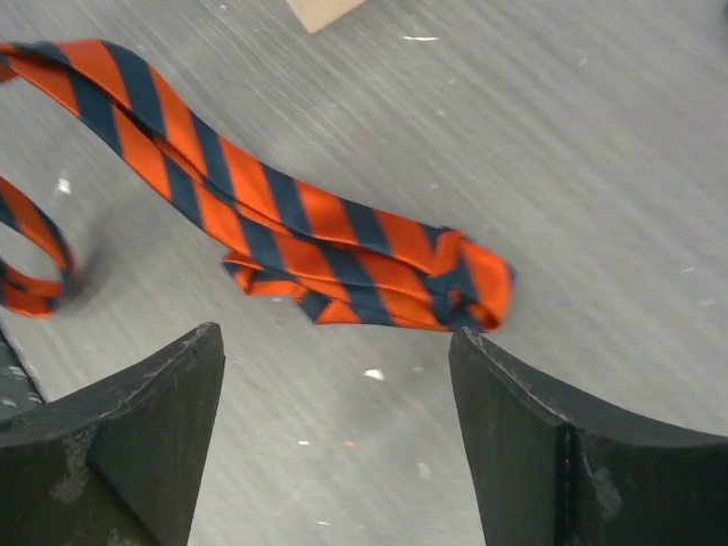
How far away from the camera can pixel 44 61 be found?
0.741ft

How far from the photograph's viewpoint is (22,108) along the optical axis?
393 millimetres

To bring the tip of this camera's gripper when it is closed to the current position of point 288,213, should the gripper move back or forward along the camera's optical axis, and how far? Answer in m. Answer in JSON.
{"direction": "forward", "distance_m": 0.147}

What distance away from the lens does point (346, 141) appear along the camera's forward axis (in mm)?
350

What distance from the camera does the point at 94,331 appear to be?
346mm

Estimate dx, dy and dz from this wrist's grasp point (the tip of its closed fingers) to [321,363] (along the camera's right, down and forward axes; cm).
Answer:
(-1.9, 3.9, 17.3)

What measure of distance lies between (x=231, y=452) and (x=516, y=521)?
0.856 feet

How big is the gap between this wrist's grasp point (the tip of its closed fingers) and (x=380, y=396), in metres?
0.175

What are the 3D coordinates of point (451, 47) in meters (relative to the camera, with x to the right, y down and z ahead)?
(0.062, -0.161, 0.354)

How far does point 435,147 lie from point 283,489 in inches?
9.74

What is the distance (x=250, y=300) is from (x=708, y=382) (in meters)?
0.286

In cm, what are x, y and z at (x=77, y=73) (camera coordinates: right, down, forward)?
(-13.8, -9.6, 23.1)

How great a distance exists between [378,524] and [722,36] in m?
0.385

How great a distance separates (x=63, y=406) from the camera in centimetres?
8.3

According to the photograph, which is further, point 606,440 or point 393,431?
point 393,431

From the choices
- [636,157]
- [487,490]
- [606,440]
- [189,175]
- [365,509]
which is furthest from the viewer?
[636,157]

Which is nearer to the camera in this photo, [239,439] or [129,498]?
[129,498]

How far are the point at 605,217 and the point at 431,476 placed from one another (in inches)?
7.70

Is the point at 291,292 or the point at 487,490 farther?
the point at 291,292

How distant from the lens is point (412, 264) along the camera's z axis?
0.978ft

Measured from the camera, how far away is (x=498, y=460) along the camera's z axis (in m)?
0.105

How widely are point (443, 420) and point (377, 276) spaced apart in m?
0.098

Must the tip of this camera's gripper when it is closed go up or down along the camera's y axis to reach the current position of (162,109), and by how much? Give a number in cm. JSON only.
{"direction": "up", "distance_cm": 10.5}

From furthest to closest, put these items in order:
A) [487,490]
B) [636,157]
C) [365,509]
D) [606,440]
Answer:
[636,157]
[365,509]
[487,490]
[606,440]

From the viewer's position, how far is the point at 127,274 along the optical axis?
0.351 metres

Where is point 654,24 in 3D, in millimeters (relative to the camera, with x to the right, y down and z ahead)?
(196, -168, 338)

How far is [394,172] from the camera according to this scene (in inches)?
13.42
